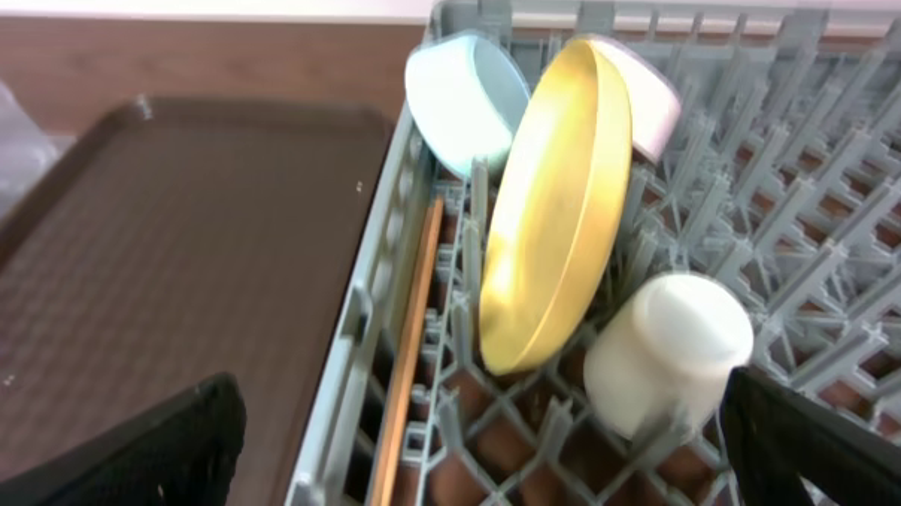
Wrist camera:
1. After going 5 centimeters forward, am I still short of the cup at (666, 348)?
Yes.
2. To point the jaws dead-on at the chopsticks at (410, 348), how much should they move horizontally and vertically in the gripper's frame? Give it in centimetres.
4 centimeters to the left / 13 centimeters down.
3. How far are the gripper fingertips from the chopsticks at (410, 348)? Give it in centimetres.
23 centimeters.
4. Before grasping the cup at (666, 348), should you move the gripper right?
Yes.
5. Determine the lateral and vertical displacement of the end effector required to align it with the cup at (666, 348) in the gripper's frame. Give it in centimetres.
9 centimeters to the right / 7 centimeters down.
